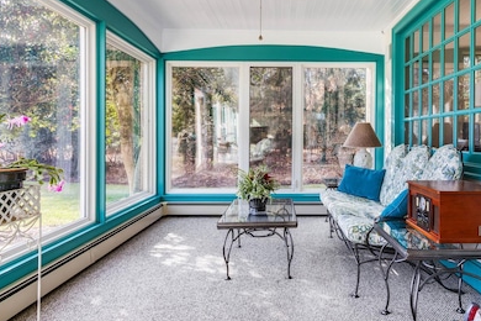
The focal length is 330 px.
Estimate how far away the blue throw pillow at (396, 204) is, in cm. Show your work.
Endpoints: (379, 218), (408, 189)
Physical span ≈ 28.3 cm
Span in pixels = √((408 − 379)² + (218 − 189)²) = 41 px
Distance = focal length × physical span / span in pixels = 330 × 28.3 / 41 = 227.8 cm
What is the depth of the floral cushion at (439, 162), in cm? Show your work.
Endpoints: (423, 171), (462, 171)
Physical span ≈ 29.8 cm
Span in pixels = 462 − 423 = 39 px
Distance = focal length × physical span / span in pixels = 330 × 29.8 / 39 = 252.2 cm
